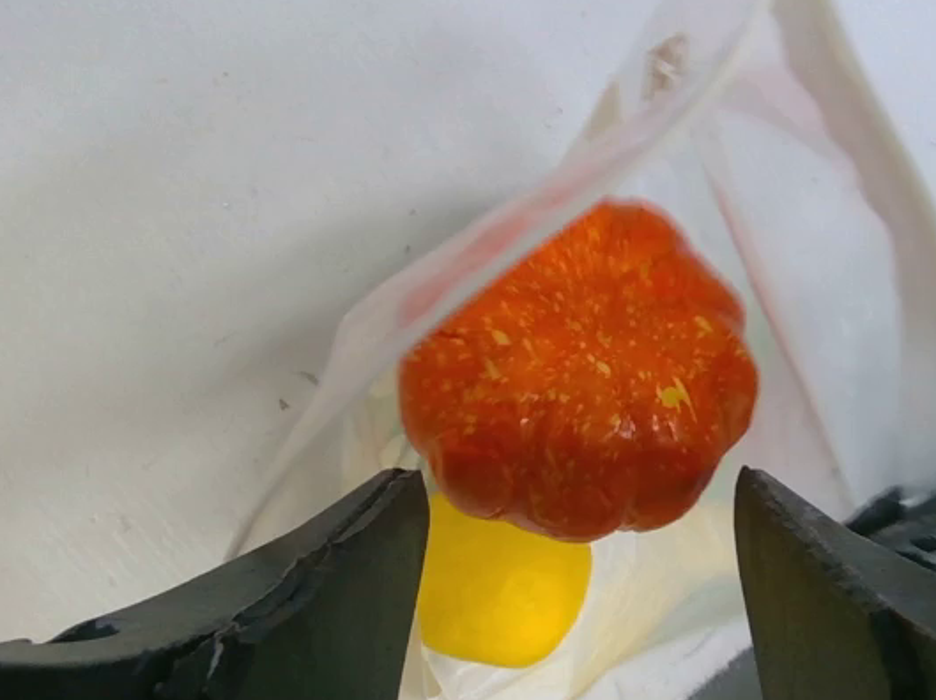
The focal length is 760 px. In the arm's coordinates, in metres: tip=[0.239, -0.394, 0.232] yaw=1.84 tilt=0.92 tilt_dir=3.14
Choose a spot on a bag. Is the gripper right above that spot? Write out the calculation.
Bag: at (889, 262)
Going straight down, the gripper lands at: (570, 494)
Gap right in the picture ~ 0.248 m
Gap up in the picture ~ 0.094 m
Picture right, in the arm's axes = (cos(yaw), sin(yaw)) = (cos(1.84), sin(1.84)) = (-0.266, 0.964)
Picture up, in the arm's axes = (-sin(yaw), cos(yaw)) = (-0.964, -0.266)
Move = gap right * picture right + gap up * picture up = 0.248 * (-0.266, 0.964) + 0.094 * (-0.964, -0.266) = (-0.157, 0.214) m
Target = tip + move = (0.239, -0.394) + (-0.157, 0.214) = (0.082, -0.180) m
Distance to move = sqrt((-0.157)**2 + 0.214**2) = 0.265 m
Lined up (within 0.02 m)? 0.265 >= 0.02, so no
